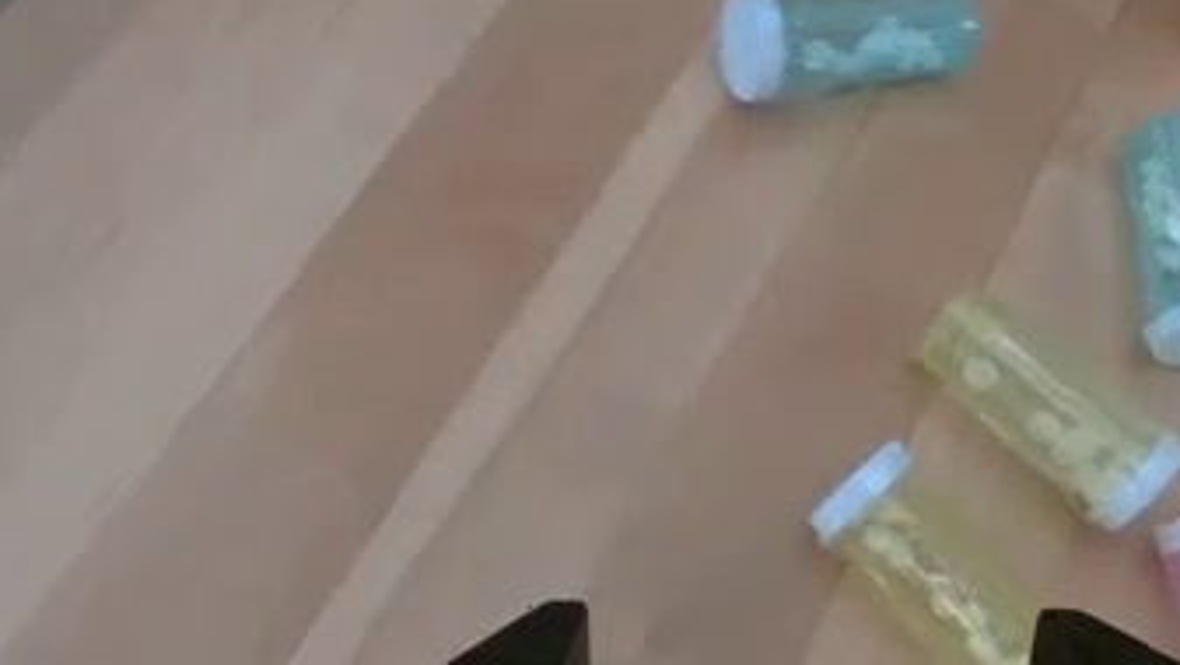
Question: Is the yellow vial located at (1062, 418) wider than what fits between fingers that open to 1 centimeter? Answer yes or no.
Answer: yes

Question: Assuming the camera doesn't move, which way should the white cap located at (884, 470) be pushed sideways so it sits in the horizontal centre of the image?
Answer: left

Question: Which way across the photo must the white cap located at (884, 470) be dragged so that it reaches the yellow vial? Answer right or left.
Answer: right

